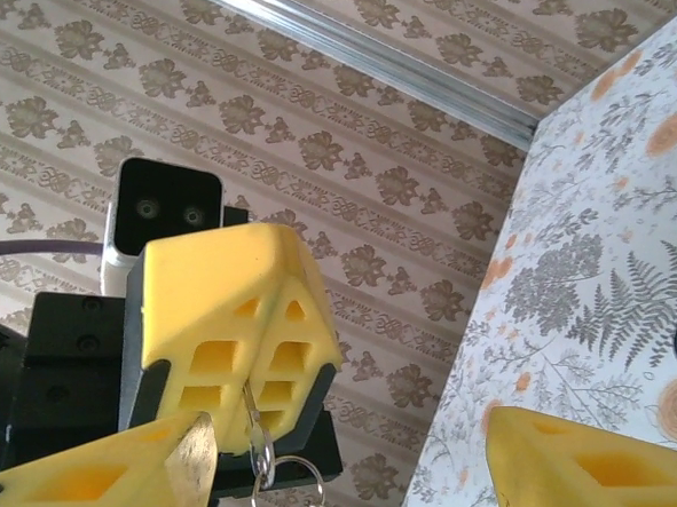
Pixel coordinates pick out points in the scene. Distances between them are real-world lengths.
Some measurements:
straight-line distance point x=307, y=288 to point x=624, y=278 - 34 centimeters
point x=253, y=94 distance from point x=498, y=385 - 56 centimeters
point x=253, y=94 camera distance - 72 centimeters
point x=307, y=288 observed depth - 10 centimeters
nearer to lens (point x=496, y=32 / point x=624, y=278) - Point x=624, y=278
